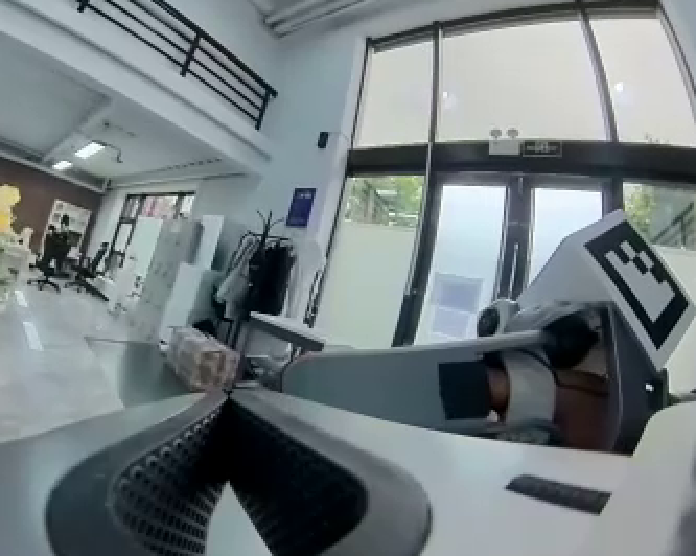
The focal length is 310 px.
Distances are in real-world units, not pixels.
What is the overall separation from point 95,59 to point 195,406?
128.39 inches

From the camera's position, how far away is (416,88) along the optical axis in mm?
3409

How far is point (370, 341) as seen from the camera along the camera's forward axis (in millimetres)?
3125

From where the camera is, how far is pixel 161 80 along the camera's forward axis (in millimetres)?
2321

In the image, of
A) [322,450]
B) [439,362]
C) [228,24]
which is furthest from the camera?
[228,24]

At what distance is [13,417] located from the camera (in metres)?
0.236

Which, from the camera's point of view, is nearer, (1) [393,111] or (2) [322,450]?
(2) [322,450]

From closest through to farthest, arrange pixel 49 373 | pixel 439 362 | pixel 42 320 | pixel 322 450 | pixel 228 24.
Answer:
1. pixel 322 450
2. pixel 439 362
3. pixel 49 373
4. pixel 42 320
5. pixel 228 24

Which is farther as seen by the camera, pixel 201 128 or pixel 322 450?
pixel 201 128

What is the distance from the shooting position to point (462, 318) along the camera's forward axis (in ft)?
9.379

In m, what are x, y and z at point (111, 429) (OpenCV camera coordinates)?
(-0.059, 0.044, 0.065)

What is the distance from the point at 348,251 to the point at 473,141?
1.645 m

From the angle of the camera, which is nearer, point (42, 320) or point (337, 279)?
point (42, 320)

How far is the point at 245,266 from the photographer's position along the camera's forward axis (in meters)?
3.043

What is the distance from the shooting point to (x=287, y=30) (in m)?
3.799

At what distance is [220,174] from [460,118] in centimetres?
309.4

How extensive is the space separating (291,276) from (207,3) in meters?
3.525

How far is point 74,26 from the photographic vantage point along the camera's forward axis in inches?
56.90

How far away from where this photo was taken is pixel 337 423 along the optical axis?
9.4 centimetres

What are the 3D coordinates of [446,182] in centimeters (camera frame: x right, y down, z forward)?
(98.2, -89.1, 313.5)

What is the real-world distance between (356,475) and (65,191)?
683.3 cm

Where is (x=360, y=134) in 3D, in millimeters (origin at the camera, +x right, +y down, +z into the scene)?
(217, -1651, 3597)

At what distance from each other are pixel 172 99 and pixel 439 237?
9.717 feet
